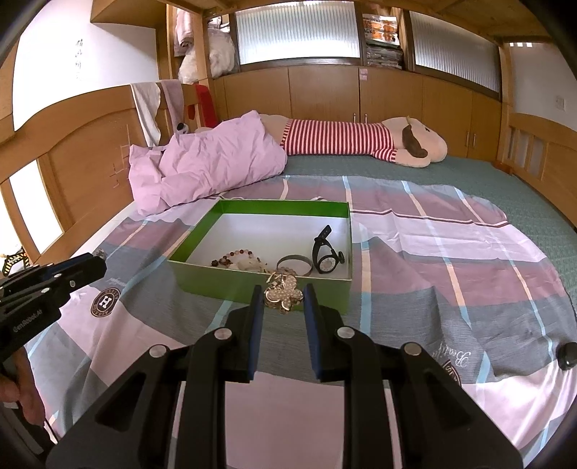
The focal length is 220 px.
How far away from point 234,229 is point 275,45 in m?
1.17

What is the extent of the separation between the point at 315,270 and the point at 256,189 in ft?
1.30

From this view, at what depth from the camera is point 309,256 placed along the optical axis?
0.40 m

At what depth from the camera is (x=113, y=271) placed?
0.39m

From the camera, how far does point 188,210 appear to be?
1.970ft

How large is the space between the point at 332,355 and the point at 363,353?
0.01 metres

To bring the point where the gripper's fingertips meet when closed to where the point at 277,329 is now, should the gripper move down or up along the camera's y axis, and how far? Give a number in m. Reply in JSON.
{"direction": "down", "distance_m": 0.092}

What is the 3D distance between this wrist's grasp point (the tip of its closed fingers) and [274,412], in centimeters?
17.0

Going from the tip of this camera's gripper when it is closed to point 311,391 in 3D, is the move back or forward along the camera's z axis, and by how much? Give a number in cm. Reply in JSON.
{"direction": "forward", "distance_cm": 7.8}

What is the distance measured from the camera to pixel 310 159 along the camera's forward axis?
3.039ft

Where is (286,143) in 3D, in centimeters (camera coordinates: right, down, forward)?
(0.6, -42.0, 95.7)

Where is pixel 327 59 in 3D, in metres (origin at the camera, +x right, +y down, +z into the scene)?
(0.239, -0.990, 0.947)

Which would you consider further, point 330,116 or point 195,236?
point 330,116

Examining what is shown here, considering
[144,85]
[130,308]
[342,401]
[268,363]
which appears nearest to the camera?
[342,401]

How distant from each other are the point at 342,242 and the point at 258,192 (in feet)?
1.14

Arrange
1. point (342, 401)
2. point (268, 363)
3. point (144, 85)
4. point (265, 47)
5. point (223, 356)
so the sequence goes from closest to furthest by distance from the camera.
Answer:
point (223, 356) < point (342, 401) < point (268, 363) < point (144, 85) < point (265, 47)

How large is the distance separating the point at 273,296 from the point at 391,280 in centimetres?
28.1

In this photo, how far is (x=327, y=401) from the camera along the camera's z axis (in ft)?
0.64

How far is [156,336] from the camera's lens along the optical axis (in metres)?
0.27

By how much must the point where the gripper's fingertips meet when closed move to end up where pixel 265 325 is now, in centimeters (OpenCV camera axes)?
(-2.9, 8.9, 16.2)

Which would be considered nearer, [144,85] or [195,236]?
[195,236]

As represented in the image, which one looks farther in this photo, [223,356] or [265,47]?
[265,47]

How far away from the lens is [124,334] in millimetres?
265

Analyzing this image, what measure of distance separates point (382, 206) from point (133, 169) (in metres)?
0.77

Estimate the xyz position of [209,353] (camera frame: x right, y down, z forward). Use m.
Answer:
(-0.026, 0.040, 0.064)

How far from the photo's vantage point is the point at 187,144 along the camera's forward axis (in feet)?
2.16

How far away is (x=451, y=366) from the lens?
0.17m
